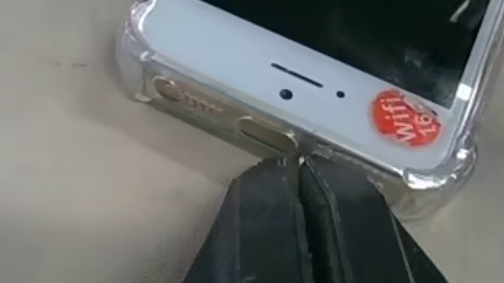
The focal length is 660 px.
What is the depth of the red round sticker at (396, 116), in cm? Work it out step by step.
Real span: about 1.2 cm
Opposite edges: (371, 101), (433, 140)
Span in pixels = sqrt((433 - 371)^2 + (140 - 101)^2) = 73 px
Distance from the camera = focal length * real span / span in pixels = 660 * 1.2 / 73 = 10.8 cm
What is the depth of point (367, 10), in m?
0.121
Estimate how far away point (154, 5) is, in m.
0.113
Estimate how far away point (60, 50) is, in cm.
11.6
